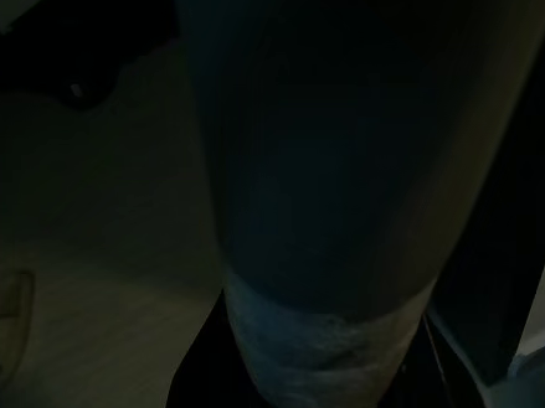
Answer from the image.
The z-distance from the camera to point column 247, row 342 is 6 centimeters.
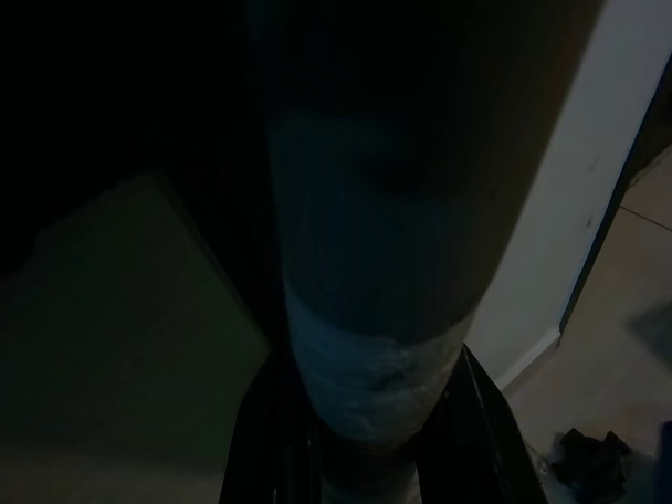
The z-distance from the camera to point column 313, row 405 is 7 centimeters.
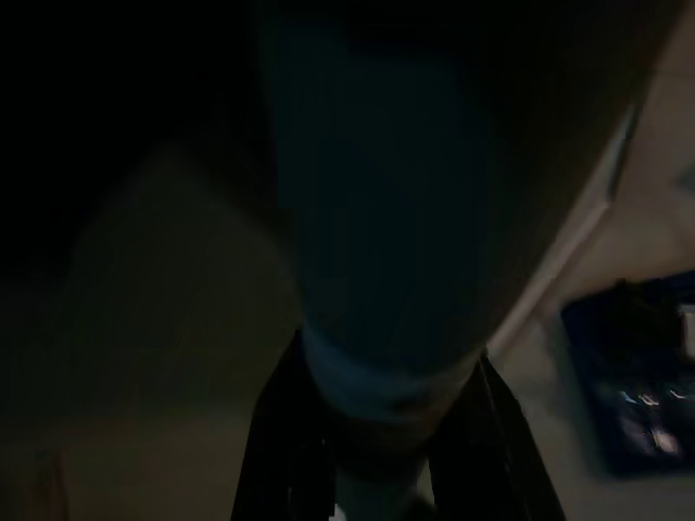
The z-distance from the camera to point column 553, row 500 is 7 centimeters.
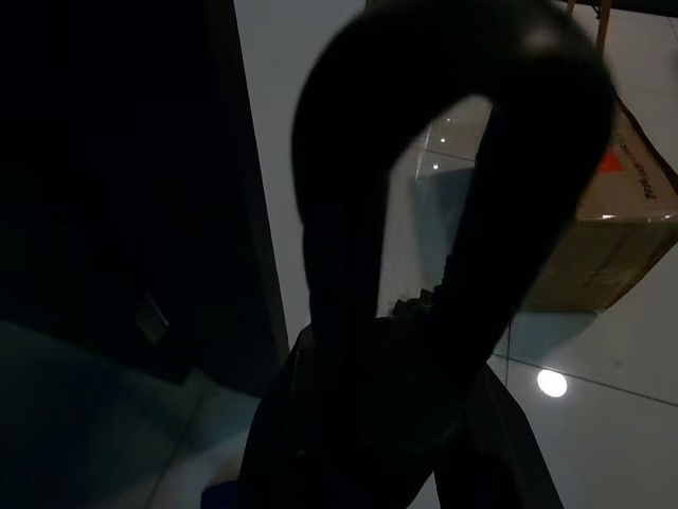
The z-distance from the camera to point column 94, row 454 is 71 centimeters.
